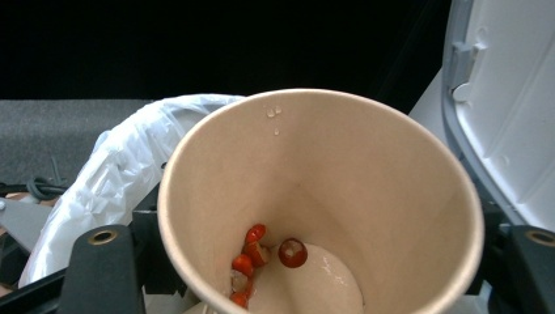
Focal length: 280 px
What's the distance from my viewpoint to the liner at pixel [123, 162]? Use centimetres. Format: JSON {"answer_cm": 14.6}
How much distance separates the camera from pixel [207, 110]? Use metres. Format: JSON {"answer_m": 0.195}
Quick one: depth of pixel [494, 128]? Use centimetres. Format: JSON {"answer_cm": 15.9}
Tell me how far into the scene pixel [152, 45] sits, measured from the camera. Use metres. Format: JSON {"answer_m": 1.249}
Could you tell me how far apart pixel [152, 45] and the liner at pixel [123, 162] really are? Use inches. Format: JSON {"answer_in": 51.1}
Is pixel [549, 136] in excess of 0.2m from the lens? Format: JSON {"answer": false}
